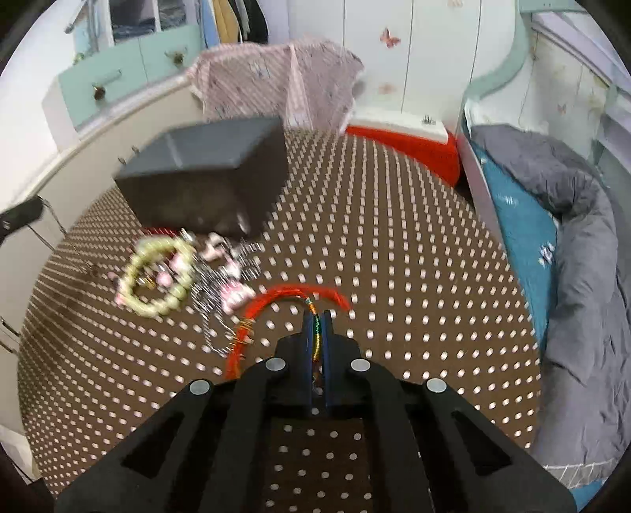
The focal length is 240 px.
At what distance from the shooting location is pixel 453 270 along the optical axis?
0.522 feet

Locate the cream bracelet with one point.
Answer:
(156, 282)

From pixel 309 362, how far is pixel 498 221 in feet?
2.683

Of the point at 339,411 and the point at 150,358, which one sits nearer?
the point at 339,411

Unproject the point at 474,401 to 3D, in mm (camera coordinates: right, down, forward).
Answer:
(93, 84, 100)

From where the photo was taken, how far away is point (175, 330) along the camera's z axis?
0.138 meters

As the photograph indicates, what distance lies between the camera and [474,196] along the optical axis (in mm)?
885

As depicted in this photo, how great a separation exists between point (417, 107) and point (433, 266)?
150.6cm

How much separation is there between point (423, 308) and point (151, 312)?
184 mm

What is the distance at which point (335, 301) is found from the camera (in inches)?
5.89

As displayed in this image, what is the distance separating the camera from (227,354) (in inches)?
5.06

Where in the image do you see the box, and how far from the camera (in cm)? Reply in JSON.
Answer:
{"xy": [205, 181], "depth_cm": 14.7}

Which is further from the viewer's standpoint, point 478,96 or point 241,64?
point 478,96

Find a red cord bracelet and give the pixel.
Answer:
(260, 302)

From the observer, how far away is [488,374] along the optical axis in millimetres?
109

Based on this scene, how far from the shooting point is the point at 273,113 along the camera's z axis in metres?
0.828

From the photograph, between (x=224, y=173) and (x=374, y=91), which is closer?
(x=224, y=173)

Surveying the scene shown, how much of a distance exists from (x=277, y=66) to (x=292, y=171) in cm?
75.0

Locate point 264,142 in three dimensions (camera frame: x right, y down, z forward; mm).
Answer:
(-37, -84, 164)

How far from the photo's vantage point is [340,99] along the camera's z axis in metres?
1.051
